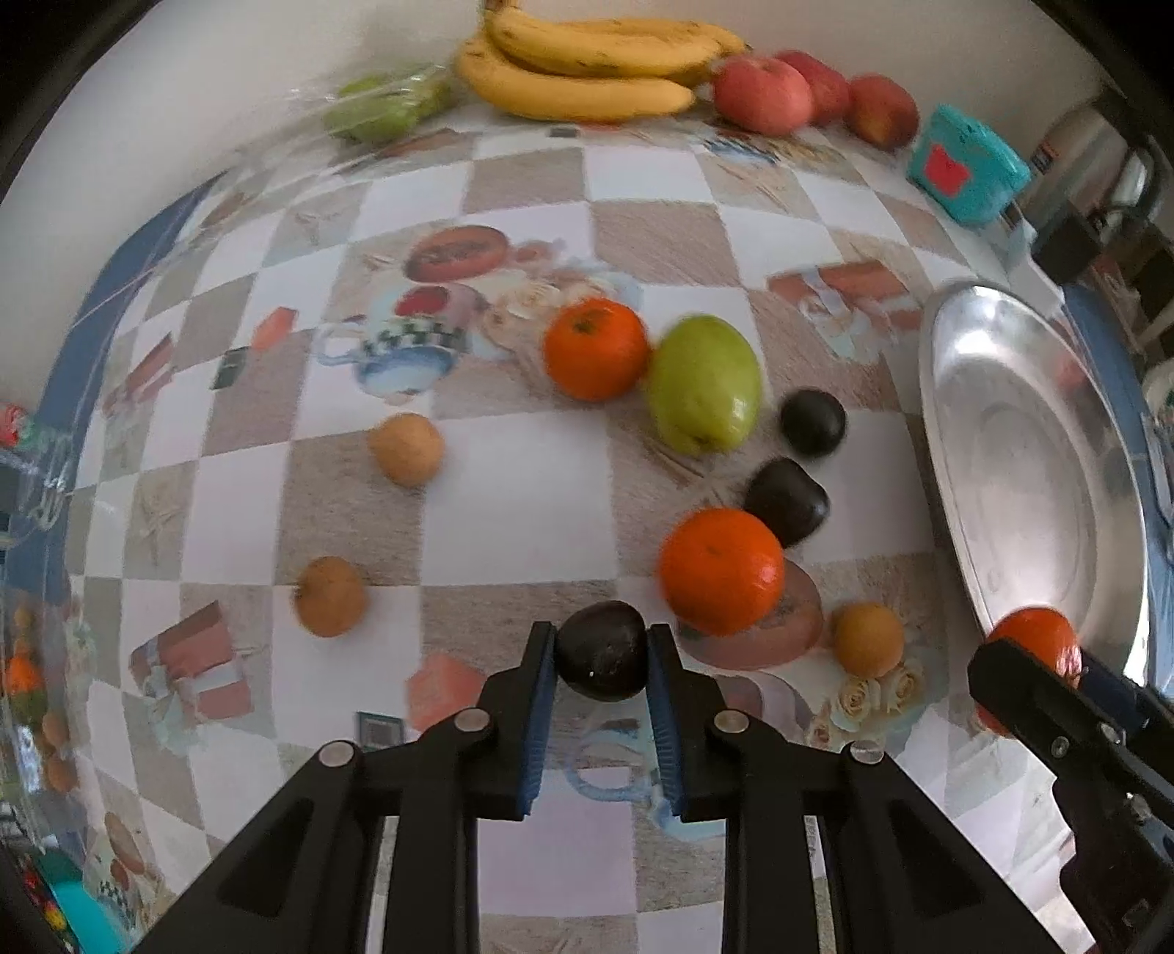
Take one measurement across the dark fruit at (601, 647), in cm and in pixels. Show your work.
True size ≈ 2.7 cm
Edge pixels: (601, 602), (601, 701)
Apparent size = 701 - 602 = 99 px
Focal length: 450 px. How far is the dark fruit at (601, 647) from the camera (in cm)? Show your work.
Depth = focal length · true size / apparent size = 450 · 2.7 / 99 = 12.3 cm
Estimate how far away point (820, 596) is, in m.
0.143
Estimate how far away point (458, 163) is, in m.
0.202
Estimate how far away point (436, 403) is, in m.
0.162
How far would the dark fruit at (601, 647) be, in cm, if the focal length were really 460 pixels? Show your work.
Depth = focal length · true size / apparent size = 460 · 2.7 / 99 = 12.5 cm
